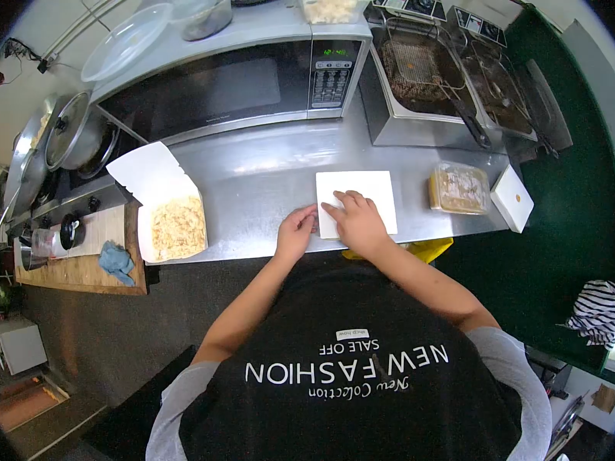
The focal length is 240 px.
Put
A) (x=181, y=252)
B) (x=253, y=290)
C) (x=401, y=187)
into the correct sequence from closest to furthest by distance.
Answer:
(x=253, y=290), (x=181, y=252), (x=401, y=187)

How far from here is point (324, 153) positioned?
1.831ft

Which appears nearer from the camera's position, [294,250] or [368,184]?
[294,250]

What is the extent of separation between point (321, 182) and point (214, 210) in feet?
0.860

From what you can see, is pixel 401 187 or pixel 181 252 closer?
pixel 181 252

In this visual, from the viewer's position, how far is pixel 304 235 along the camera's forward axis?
44.9cm

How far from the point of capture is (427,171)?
0.552 meters

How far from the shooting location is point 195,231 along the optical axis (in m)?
0.498

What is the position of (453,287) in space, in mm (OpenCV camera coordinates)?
(245, 95, 333)

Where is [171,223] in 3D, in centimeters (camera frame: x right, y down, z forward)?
(-32.4, -2.0, 49.7)

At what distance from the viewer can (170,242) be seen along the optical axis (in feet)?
1.622

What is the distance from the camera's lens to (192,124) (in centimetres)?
50.1

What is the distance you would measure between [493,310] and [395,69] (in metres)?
0.705

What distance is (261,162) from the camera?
553 mm

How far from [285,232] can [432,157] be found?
0.450 metres

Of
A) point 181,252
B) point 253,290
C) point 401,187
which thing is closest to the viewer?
point 253,290

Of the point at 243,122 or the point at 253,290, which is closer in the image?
the point at 253,290

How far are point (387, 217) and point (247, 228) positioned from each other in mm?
312

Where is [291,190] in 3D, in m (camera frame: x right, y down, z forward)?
(-0.037, -0.093, 0.541)

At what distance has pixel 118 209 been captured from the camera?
0.575m

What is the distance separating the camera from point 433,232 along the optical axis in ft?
1.745

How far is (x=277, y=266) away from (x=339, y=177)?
0.766 feet

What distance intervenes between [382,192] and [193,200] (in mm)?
436
